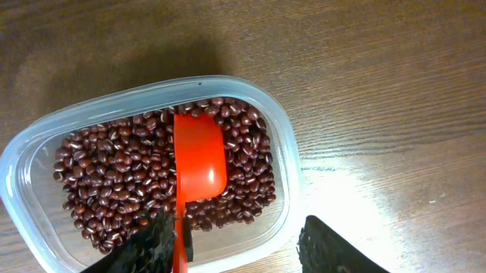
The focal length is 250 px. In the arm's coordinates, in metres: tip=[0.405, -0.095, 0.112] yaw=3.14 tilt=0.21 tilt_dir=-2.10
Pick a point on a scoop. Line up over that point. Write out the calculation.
Scoop: at (199, 155)
Spot straight below the gripper: (229, 163)
Gap right in the image ~ -0.019 m
Gap up in the image ~ 0.011 m
Image right, in the arm's axes = (cos(yaw), sin(yaw)) = (cos(3.14), sin(3.14)) = (-1.000, 0.002)
Image up, in the arm's axes = (-sin(yaw), cos(yaw)) = (-0.002, -1.000)
Move = gap right * image right + gap up * image up = -0.019 * (-1.000, 0.002) + 0.011 * (-0.002, -1.000) = (0.019, -0.011) m
New position = tip + move = (0.405, -0.095) + (0.019, -0.011) = (0.424, -0.106) m
Distance to move = sqrt(0.019**2 + (-0.011)**2) = 0.022 m
Lined up before moving (within 0.02 m)? 0.022 >= 0.02, so no
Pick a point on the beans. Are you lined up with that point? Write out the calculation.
Beans: at (106, 174)
Spot straight below the gripper: (229, 163)
Gap right in the image ~ -0.078 m
Gap up in the image ~ -0.005 m
Image right, in the arm's axes = (cos(yaw), sin(yaw)) = (cos(3.14), sin(3.14)) = (-1.000, 0.002)
Image up, in the arm's axes = (-sin(yaw), cos(yaw)) = (-0.002, -1.000)
Move = gap right * image right + gap up * image up = -0.078 * (-1.000, 0.002) + (-0.005) * (-0.002, -1.000) = (0.078, 0.005) m
New position = tip + move = (0.405, -0.095) + (0.078, 0.005) = (0.483, -0.090) m
Distance to move = sqrt(0.078**2 + 0.005**2) = 0.078 m
Lined up (within 0.02 m)? 0.078 >= 0.02, so no
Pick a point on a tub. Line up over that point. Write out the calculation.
Tub: at (285, 144)
Spot straight below the gripper: (229, 163)
Gap right in the image ~ 0.029 m
Gap up in the image ~ 0.019 m
Image right, in the arm's axes = (cos(yaw), sin(yaw)) = (cos(3.14), sin(3.14)) = (-1.000, 0.002)
Image up, in the arm's axes = (-sin(yaw), cos(yaw)) = (-0.002, -1.000)
Move = gap right * image right + gap up * image up = 0.029 * (-1.000, 0.002) + 0.019 * (-0.002, -1.000) = (-0.029, -0.019) m
New position = tip + move = (0.405, -0.095) + (-0.029, -0.019) = (0.376, -0.114) m
Distance to move = sqrt((-0.029)**2 + (-0.019)**2) = 0.035 m
Lined up before moving (within 0.02 m)? 0.035 >= 0.02, so no
